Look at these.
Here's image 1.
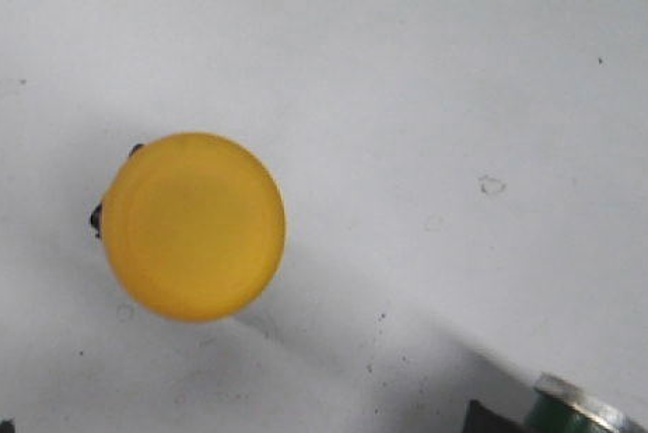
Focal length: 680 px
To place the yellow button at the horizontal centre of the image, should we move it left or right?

Right.

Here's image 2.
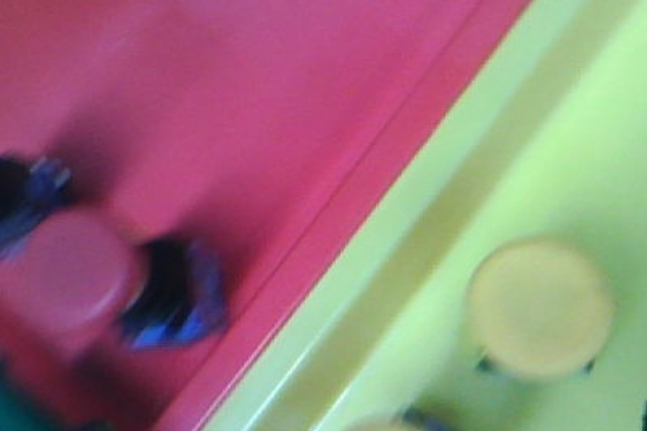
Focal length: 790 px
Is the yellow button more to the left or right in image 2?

Right.

